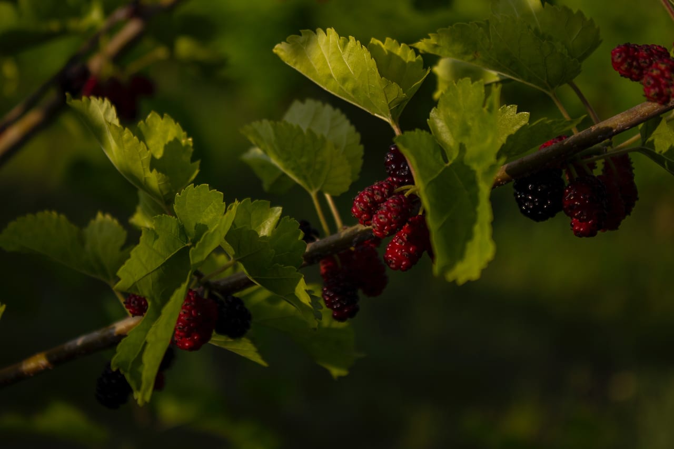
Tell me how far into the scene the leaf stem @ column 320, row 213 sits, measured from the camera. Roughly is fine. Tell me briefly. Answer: Maybe 42 centimeters.
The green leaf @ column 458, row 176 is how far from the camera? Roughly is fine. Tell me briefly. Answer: Looks like 32 centimeters.
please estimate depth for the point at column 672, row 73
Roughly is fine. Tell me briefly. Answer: Close to 35 centimeters.
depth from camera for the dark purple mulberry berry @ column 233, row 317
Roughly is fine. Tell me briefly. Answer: Somewhere near 39 centimeters.
